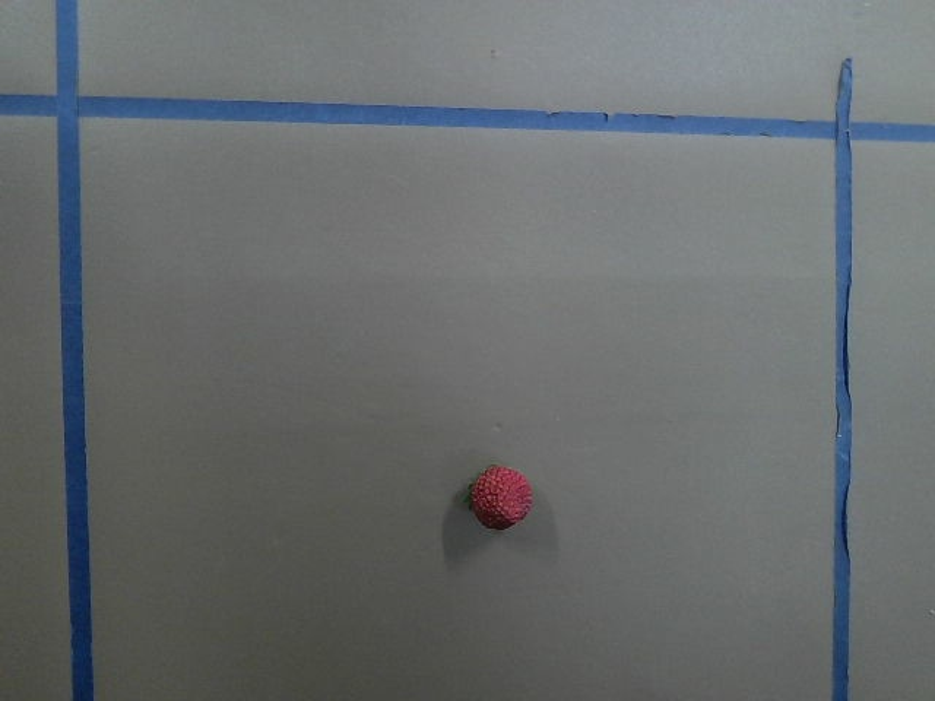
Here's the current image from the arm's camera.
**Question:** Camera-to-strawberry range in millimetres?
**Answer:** about 323mm

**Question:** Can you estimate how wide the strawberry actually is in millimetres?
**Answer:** about 30mm

